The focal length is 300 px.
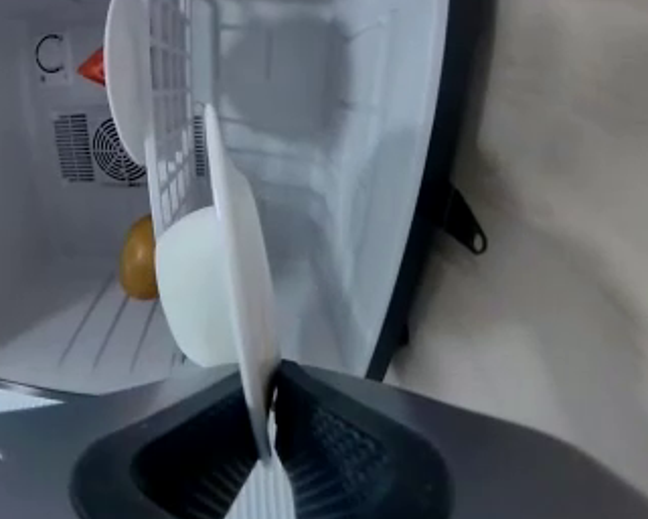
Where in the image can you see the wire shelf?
(160,90)

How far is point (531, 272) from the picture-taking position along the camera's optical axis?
0.168 metres

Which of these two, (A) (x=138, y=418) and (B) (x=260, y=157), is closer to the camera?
(A) (x=138, y=418)

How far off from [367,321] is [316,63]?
0.282m

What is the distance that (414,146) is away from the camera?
0.185 metres

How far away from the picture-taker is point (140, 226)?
27.2cm

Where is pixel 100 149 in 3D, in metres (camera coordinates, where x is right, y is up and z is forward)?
(-0.275, 0.132, 0.303)

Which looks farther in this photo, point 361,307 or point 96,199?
point 96,199

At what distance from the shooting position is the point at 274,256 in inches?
17.12

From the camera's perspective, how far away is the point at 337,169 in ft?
1.050

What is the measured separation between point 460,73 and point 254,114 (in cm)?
24.5

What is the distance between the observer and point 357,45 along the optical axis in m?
0.236

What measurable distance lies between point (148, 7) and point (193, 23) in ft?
0.521

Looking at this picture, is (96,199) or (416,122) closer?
(416,122)

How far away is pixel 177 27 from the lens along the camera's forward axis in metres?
0.200

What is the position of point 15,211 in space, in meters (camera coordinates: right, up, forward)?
(-0.372, 0.047, 0.261)

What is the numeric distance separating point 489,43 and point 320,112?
0.210 m

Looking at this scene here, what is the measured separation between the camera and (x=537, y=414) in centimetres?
15.9
